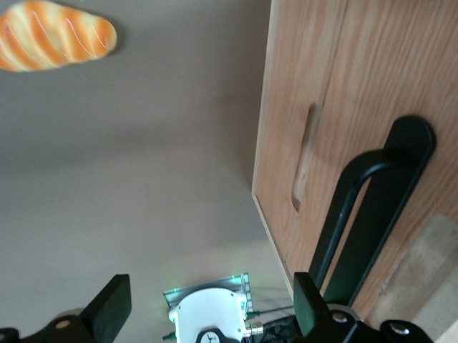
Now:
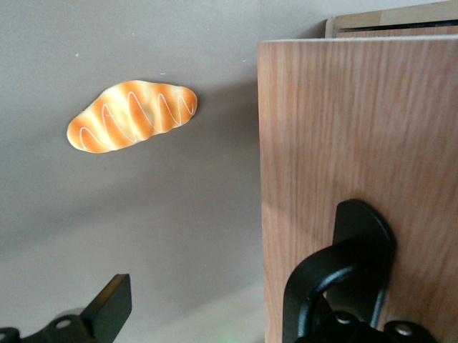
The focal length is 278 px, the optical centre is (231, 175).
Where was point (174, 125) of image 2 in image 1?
[86, 55]
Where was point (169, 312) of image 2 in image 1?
[101, 235]
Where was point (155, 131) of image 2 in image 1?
[66, 58]
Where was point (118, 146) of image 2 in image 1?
[26, 66]
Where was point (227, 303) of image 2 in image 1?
[158, 239]
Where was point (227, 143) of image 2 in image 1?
[155, 85]
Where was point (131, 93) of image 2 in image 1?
[33, 13]
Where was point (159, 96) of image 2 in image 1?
[66, 21]
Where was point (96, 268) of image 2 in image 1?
[27, 181]
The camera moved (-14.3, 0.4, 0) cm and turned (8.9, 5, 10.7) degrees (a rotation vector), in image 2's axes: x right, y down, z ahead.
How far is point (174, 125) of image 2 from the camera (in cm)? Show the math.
In image 1: (86, 55)
Lens distortion: small
Corrected for the turn = (86, 55) rotated by (-8.9, -5, -10.7) degrees = (45, 129)
Disparity in x = 45 − 174 = -129 px
Pixels from centre = 45 − 231 = -186 px
Depth = (focal length × move right − pixels from centre × move ahead) ÷ disparity = (278 × (-14.3) − (-186) × 0) ÷ (-129) = (-3975.4 − 0) ÷ (-129) = -3975.4 ÷ (-129) = 30.8 cm
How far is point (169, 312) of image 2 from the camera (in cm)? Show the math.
In image 1: (101, 235)
Lens distortion: small
Corrected for the turn = (101, 235) rotated by (-8.9, -5, -10.7) degrees = (81, 314)
Disparity in x = 81 − 169 = -88 px
Pixels from centre = 81 − 231 = -150 px
Depth = (focal length × move right − pixels from centre × move ahead) ÷ disparity = (278 × (-14.3) − (-150) × 0) ÷ (-88) = (-3975.4 − 0) ÷ (-88) = -3975.4 ÷ (-88) = 45.2 cm
